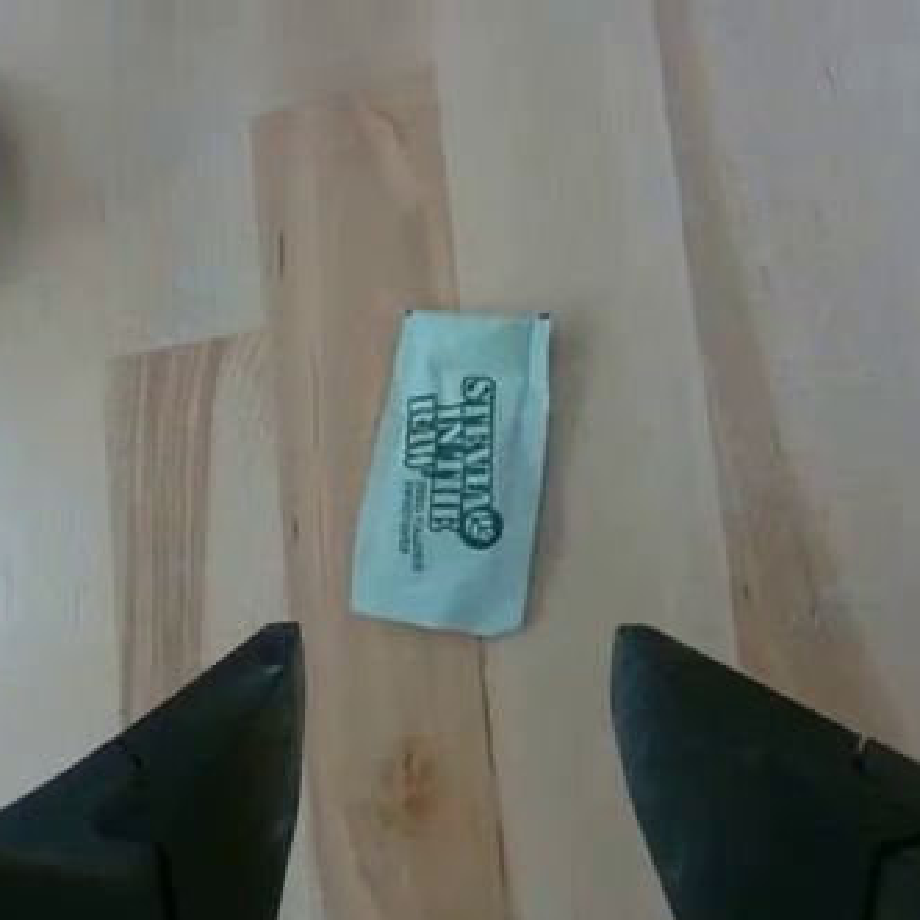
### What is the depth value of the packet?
17.4 cm

